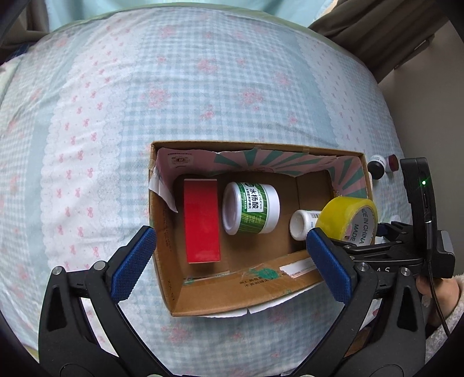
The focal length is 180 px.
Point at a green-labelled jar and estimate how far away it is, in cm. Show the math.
Pixel: (251, 212)
Opposite edges: (250, 184), (250, 233)
Span in the image = 233 − 184 = 49 px
Real span ≈ 6.0 cm
Distance = focal length × real span / span in the image = 180 × 6.0 / 49 = 22.0 cm
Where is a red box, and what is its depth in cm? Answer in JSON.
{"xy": [201, 220], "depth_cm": 20.7}
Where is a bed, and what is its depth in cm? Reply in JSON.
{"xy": [203, 87], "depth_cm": 28.8}
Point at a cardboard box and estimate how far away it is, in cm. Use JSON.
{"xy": [203, 302], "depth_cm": 15.4}
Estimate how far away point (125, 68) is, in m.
0.256
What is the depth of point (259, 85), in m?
0.321
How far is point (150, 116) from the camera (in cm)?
25.5
